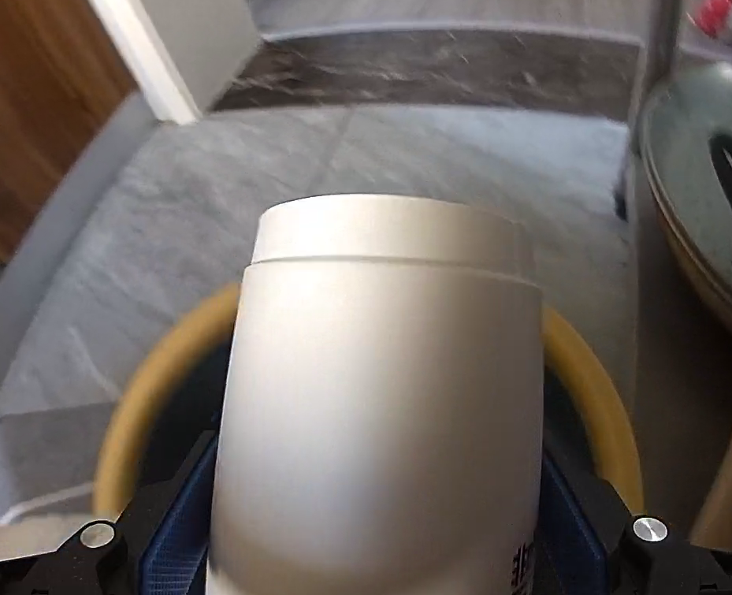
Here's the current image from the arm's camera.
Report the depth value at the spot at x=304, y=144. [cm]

About 73.5 cm

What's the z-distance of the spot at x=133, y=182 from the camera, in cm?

About 80.3 cm

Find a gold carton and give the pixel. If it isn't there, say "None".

None

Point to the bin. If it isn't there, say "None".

x=604, y=391

